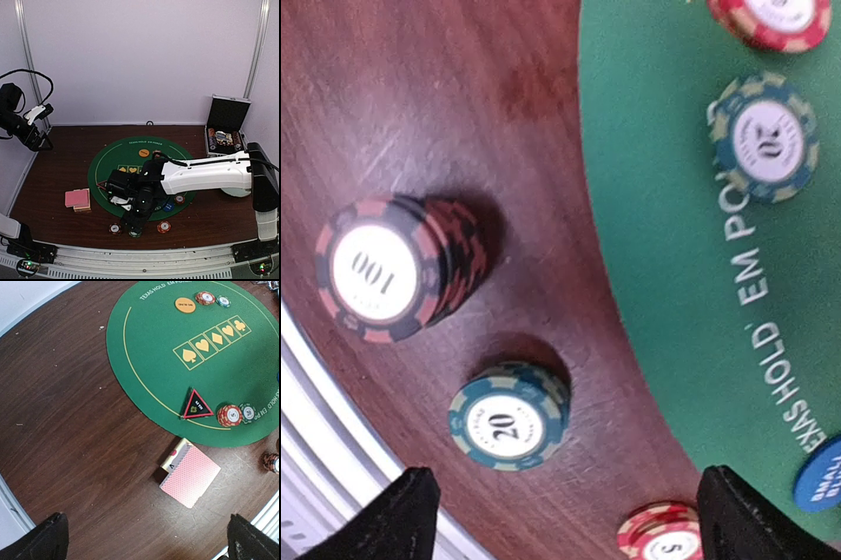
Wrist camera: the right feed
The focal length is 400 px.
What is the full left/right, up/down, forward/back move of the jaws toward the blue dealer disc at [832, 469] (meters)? Move 0.129 m right, 0.056 m down and 0.037 m forward.
